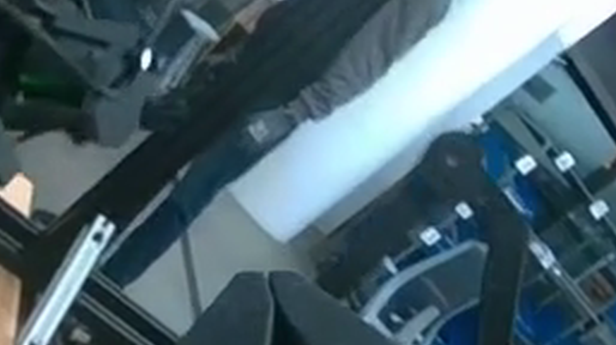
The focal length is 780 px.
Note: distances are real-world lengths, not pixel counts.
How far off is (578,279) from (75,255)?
15.388 feet

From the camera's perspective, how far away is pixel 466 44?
4.684m

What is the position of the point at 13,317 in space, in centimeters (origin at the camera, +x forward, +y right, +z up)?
(67.8, -26.9, -13.2)

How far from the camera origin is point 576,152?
4.913 metres

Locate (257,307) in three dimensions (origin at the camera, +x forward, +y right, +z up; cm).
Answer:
(9.1, -0.6, -1.6)

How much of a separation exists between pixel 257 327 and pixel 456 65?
4740 mm

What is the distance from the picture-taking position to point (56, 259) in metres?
0.726

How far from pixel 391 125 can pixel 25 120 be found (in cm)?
434.8

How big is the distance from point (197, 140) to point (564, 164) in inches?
177.90

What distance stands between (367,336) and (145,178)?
2.122ft

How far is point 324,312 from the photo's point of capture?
3.60 inches

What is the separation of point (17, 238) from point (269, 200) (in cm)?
413.2

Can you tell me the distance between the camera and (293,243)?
16.837 ft

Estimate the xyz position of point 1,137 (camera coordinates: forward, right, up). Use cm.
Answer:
(39.8, -16.4, 1.9)

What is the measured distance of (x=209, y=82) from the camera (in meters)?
0.695

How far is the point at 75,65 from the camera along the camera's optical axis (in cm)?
45.7

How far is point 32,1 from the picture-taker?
46.6cm

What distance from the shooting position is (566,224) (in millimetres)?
4950
